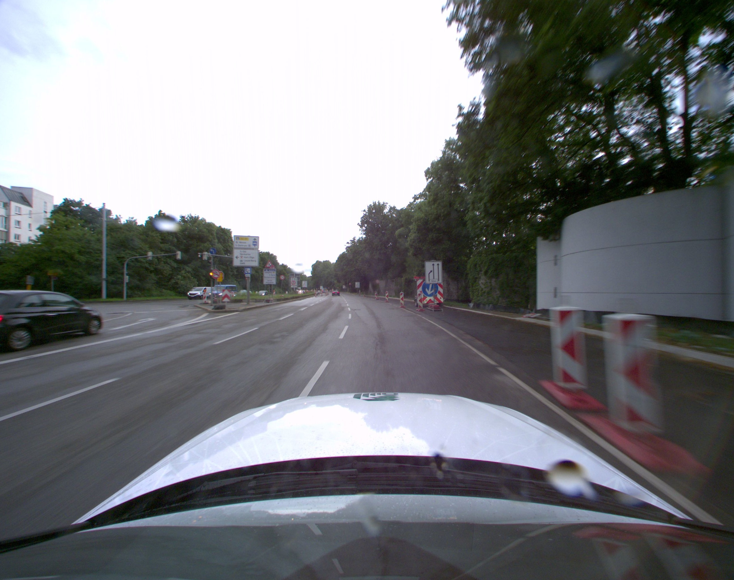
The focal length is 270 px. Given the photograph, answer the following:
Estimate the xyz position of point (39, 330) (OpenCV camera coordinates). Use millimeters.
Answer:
(-8647, 1078, 7138)

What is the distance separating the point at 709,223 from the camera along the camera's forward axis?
7.75m

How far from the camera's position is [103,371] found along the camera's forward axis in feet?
16.3

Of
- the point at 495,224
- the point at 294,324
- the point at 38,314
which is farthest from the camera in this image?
the point at 495,224

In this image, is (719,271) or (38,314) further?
(719,271)

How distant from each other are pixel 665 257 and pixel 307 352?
10.8m

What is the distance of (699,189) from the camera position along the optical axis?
7862mm

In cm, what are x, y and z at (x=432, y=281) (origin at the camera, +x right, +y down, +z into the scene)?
(432, -47, 1970)

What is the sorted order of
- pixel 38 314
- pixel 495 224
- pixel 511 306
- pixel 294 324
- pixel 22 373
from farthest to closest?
pixel 511 306
pixel 495 224
pixel 294 324
pixel 38 314
pixel 22 373

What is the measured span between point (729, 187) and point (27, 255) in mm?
53206

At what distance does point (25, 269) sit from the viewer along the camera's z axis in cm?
3339

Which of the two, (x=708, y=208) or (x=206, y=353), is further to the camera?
(x=708, y=208)

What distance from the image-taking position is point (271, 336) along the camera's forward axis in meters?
8.89

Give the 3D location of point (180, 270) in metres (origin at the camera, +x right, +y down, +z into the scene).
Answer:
(-35.03, -3.20, 50.20)

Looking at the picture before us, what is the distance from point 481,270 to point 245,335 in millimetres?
18179

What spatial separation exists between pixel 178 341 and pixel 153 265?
4779 centimetres

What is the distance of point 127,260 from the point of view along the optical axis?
36.8m

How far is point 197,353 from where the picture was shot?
6.51 meters

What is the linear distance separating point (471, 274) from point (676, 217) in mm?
14805

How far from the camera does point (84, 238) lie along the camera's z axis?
36.0 meters

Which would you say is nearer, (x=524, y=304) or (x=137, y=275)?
(x=524, y=304)

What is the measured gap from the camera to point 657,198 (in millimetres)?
8328

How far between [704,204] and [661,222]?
96cm
